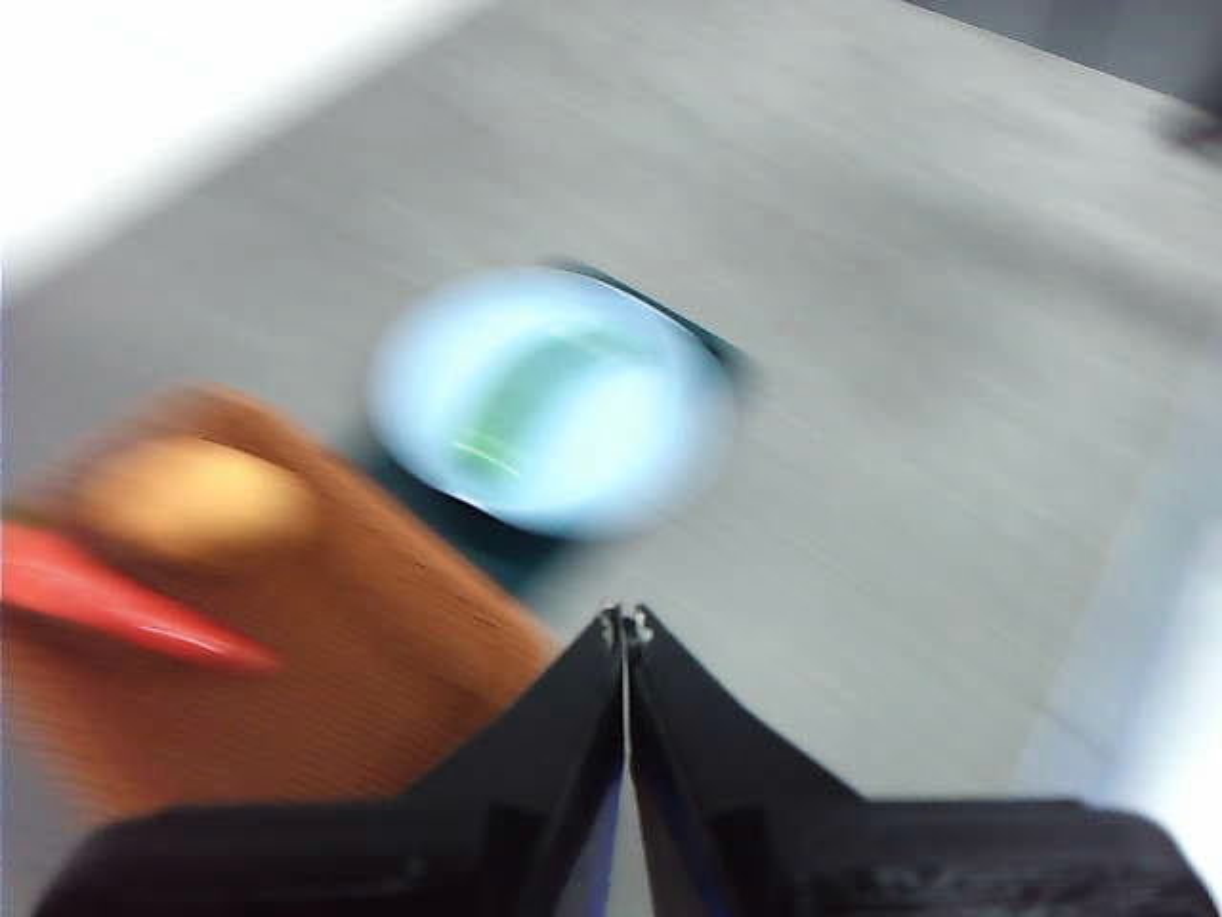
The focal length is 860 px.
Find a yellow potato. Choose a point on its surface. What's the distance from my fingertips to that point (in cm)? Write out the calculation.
Where the fingertips would meet: pixel (624, 634), depth ≈ 13.3 cm
Yellow potato: pixel (184, 497), depth ≈ 46.4 cm
Forward = object depth - fingertip depth = 46.4 - 13.3 = 33.1 cm
Right of the fingertips ≈ -23.5 cm
Down from the fingertips ≈ -0.7 cm
Straight-line distance = √(forward² + right² + down²) = √(33.1² + (-23.5)² + (-0.7)²) = 40.6 cm
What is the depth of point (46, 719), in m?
0.40
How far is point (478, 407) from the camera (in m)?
0.58
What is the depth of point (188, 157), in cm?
73.9
